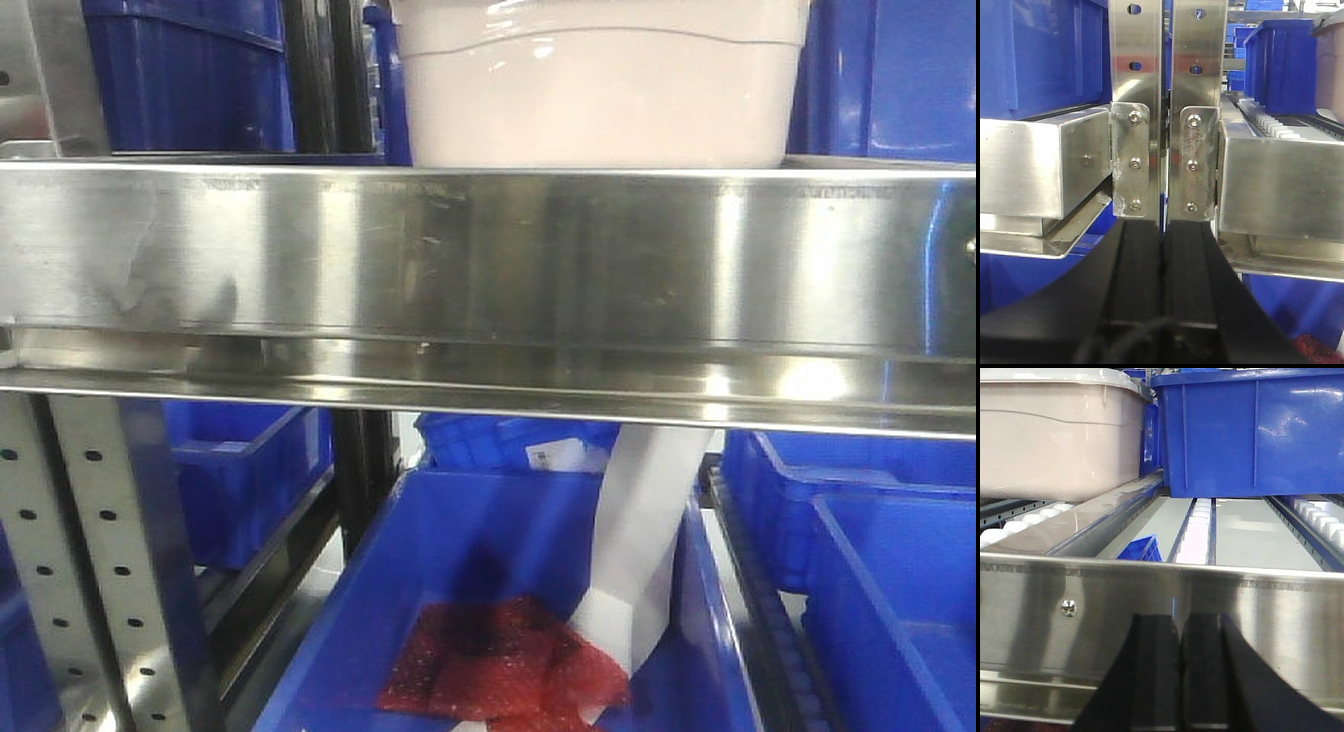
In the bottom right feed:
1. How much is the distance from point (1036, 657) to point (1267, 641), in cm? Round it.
about 12cm
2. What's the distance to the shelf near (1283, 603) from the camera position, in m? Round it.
about 0.18m
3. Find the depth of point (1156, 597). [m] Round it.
about 0.18m
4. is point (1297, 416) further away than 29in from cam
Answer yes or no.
no
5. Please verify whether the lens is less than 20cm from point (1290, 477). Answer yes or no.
no
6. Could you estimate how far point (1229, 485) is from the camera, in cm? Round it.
about 55cm
